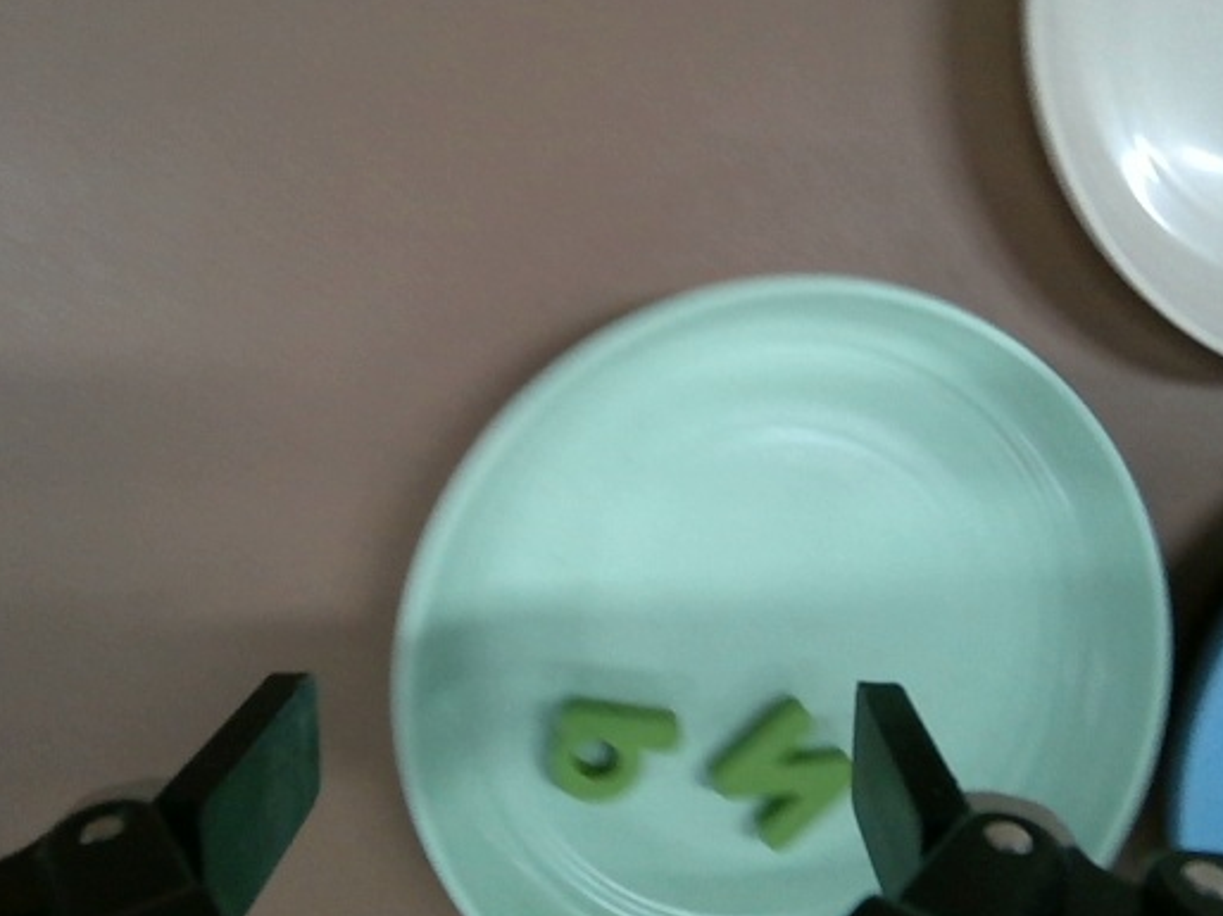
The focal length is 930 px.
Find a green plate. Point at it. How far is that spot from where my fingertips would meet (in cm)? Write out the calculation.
Where the fingertips would meet: pixel (587, 725), depth ≈ 16.4 cm
Green plate: pixel (784, 486), depth ≈ 24.5 cm
Forward = object depth - fingertip depth = 24.5 - 16.4 = 8.1 cm
Right of the fingertips ≈ 4.7 cm
Down from the fingertips ≈ -3.3 cm
Straight-line distance = √(forward² + right² + down²) = √(8.1² + 4.7² + (-3.3)²) = 9.9 cm
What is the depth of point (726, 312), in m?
0.224
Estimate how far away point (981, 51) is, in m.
0.251
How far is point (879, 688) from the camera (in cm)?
14.4
